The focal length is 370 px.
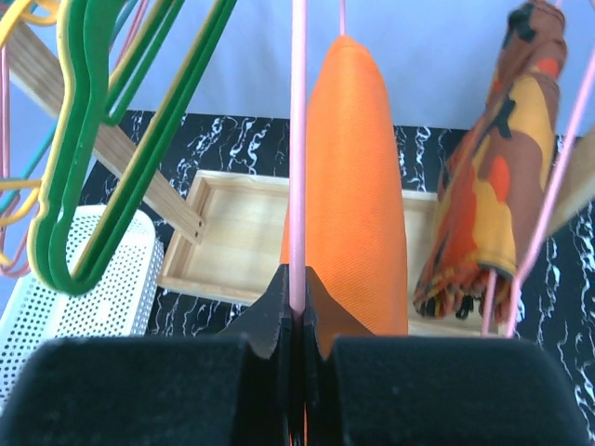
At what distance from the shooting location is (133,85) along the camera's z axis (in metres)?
0.30

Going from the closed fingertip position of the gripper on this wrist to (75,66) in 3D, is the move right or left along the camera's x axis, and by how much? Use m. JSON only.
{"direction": "left", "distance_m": 0.156}

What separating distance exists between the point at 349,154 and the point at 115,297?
24.91 inches

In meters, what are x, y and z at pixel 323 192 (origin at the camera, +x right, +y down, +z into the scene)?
(0.012, -0.018, 0.191)

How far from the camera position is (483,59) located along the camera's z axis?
1.883 ft

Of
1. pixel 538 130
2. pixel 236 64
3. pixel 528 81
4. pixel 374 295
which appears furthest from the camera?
pixel 236 64

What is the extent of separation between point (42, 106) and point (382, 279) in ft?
1.19

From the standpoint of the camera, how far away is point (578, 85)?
575mm

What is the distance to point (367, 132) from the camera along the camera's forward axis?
0.691 ft

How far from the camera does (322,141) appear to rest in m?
0.20

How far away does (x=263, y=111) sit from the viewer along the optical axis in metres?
0.80

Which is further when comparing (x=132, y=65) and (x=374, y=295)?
(x=132, y=65)

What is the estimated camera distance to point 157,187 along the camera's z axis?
1.799ft

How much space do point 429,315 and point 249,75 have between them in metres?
0.54

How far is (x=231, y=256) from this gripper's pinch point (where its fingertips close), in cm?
54.5

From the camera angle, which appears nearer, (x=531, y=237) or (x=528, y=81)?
(x=531, y=237)

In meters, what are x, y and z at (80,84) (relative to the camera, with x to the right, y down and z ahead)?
(-0.157, -0.102, 0.257)

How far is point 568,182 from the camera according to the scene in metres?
0.33

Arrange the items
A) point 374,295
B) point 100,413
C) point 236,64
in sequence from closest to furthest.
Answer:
point 100,413 < point 374,295 < point 236,64

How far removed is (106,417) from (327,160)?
0.590 feet

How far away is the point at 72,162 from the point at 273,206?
45.8 centimetres

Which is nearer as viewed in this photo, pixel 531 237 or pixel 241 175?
pixel 531 237

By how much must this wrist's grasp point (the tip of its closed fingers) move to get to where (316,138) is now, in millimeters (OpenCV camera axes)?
(11, -70, 58)

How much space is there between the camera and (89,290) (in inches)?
11.99

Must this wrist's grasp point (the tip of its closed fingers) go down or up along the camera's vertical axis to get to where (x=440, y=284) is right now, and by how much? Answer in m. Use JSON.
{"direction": "down", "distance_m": 0.036}

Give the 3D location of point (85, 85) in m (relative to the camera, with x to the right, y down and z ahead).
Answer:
(-0.155, -0.101, 0.258)

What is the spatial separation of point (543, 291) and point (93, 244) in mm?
629
